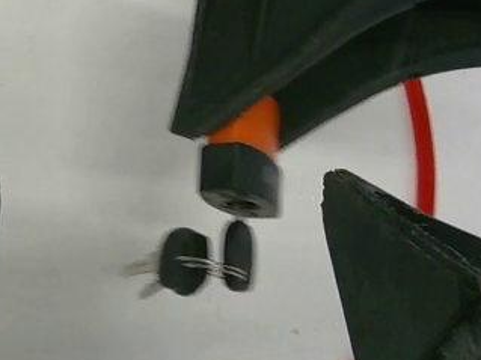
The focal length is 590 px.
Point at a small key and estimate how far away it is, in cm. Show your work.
Pixel: (238, 237)
Edges: (238, 220), (238, 291)
Size in the image = 291 - 220 = 71 px
Real size ≈ 2.3 cm
Depth = focal length × real size / size in the image = 590 × 2.3 / 71 = 19.1 cm
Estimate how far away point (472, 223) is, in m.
0.456
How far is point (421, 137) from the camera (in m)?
0.441
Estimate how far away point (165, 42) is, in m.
0.353
